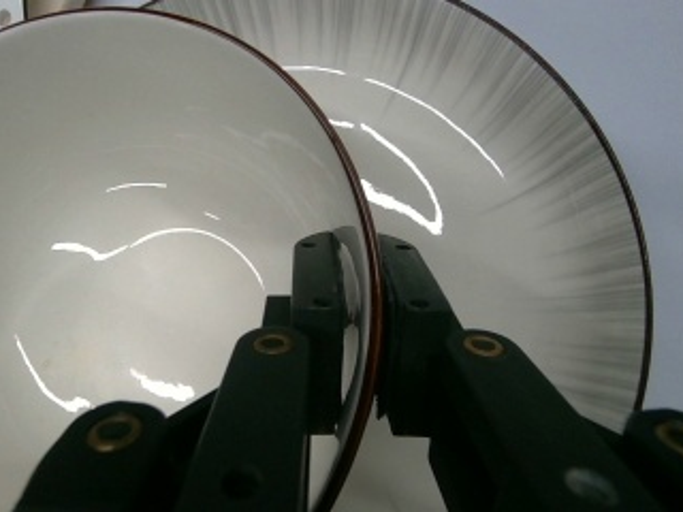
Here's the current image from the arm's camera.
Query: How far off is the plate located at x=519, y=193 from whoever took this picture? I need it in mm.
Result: Depth: 133 mm.
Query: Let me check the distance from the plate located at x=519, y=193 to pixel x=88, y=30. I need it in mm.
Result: roughly 114 mm
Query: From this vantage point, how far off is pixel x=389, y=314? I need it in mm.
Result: It's roughly 81 mm from the lens.
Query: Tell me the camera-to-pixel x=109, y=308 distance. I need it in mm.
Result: Its depth is about 151 mm.
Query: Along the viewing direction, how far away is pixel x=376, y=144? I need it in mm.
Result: 147 mm or so.
